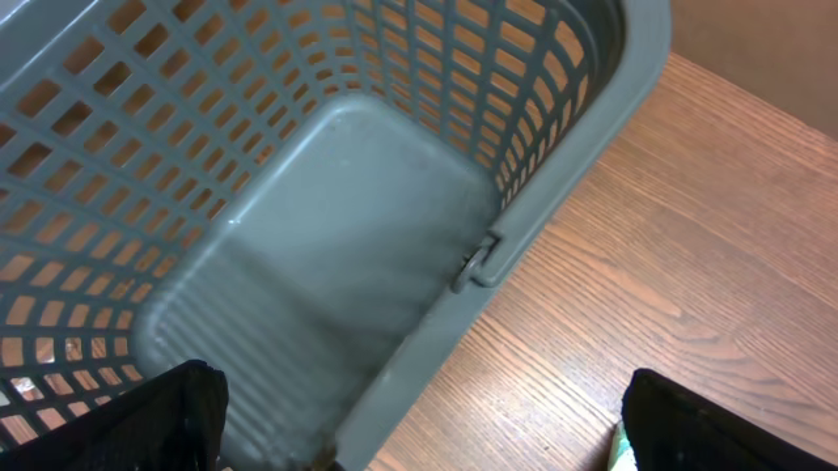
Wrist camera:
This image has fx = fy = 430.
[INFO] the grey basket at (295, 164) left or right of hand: left
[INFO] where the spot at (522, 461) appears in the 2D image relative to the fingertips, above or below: below
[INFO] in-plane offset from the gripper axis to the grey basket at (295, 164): 13 centimetres left, 6 centimetres down
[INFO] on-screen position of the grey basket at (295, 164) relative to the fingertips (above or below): above
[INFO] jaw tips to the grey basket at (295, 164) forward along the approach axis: 37 centimetres
